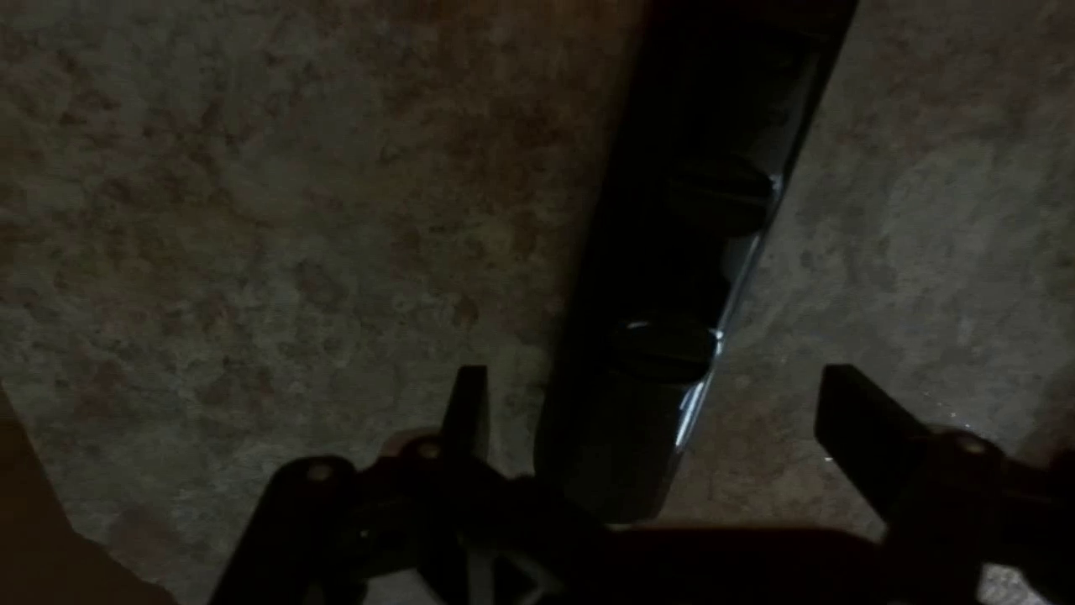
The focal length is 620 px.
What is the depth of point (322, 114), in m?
0.155
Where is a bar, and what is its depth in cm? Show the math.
Pixel: (664, 260)
Edges: (597, 210), (750, 269)
Span in pixels = √((750 − 597)² + (269 − 210)²) = 164 px
Physical span ≈ 4.4 cm
Depth = focal length × physical span ÷ span in pixels = 620 × 4.4 ÷ 164 = 16.6 cm
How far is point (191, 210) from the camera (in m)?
0.160
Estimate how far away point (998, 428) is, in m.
0.237
